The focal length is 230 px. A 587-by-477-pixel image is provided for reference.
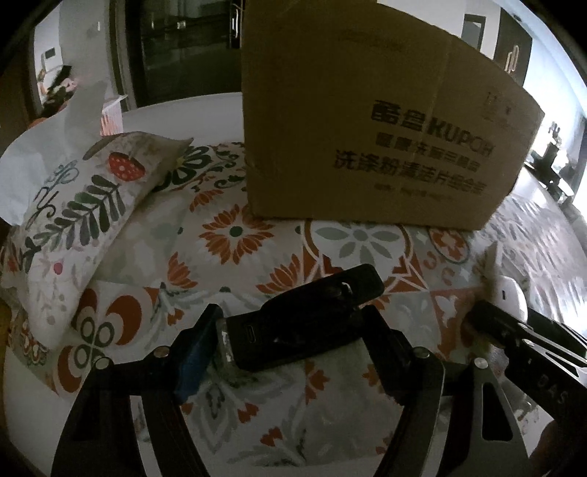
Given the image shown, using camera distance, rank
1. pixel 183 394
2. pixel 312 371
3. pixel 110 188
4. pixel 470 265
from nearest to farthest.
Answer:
pixel 183 394
pixel 312 371
pixel 110 188
pixel 470 265

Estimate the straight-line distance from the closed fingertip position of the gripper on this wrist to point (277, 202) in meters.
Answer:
0.07

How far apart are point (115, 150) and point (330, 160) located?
17.1cm

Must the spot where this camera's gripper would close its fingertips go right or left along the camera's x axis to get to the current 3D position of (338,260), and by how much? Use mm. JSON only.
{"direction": "right", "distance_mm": 32}

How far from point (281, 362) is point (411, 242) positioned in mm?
134

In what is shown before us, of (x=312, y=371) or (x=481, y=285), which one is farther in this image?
(x=481, y=285)

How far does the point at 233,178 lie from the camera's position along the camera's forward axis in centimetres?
19.8

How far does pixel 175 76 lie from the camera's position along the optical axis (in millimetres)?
979

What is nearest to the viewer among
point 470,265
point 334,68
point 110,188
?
point 334,68

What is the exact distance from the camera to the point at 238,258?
0.14 metres

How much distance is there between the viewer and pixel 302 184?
5.39 inches

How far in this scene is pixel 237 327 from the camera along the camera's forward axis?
0.09 m

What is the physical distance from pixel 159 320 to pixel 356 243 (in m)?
0.14

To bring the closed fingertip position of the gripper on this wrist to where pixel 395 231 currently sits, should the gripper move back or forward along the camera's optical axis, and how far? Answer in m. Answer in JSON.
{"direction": "forward", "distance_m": 0.039}

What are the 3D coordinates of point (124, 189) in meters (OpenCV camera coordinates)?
(-0.130, -0.047, 0.136)

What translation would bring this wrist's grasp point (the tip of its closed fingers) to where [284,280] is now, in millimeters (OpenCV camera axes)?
(-4, -16, 7)

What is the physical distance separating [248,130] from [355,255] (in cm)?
10.6

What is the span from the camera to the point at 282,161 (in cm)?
12.2

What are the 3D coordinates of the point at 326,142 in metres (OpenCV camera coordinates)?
(0.019, -0.058, 0.113)

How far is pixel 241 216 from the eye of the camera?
0.553 feet

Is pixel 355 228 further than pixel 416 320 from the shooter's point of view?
Yes

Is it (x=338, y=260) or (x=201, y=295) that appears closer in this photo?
(x=201, y=295)

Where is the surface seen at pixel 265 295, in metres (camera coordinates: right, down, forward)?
(-0.015, 0.027, 0.131)

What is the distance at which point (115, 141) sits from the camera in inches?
5.27

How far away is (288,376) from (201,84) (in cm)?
157.4

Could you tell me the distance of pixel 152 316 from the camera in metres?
0.12

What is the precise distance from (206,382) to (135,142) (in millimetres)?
193
